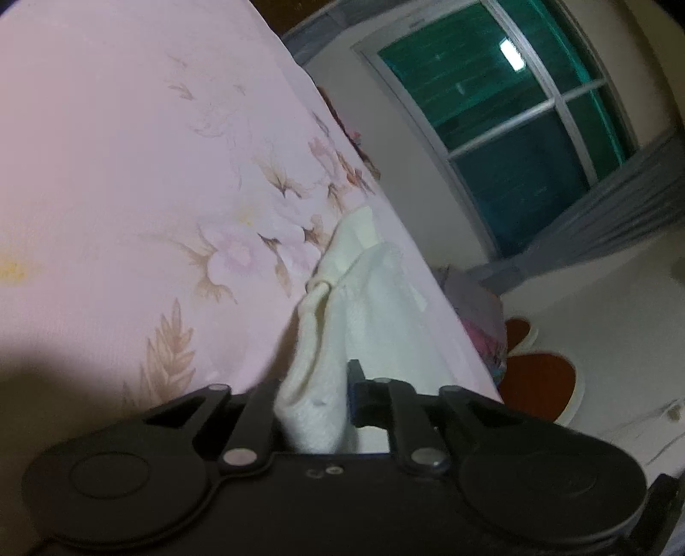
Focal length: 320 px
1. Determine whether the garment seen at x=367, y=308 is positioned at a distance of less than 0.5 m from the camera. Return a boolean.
True
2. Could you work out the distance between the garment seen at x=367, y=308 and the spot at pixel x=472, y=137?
Approx. 1.86 m.
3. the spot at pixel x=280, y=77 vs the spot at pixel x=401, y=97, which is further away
The spot at pixel x=401, y=97.
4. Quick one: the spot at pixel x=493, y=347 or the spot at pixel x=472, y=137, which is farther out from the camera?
The spot at pixel x=472, y=137.
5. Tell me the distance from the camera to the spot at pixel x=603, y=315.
Approx. 1.42 m.
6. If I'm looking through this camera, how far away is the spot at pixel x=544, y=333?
Approx. 1.67 m.
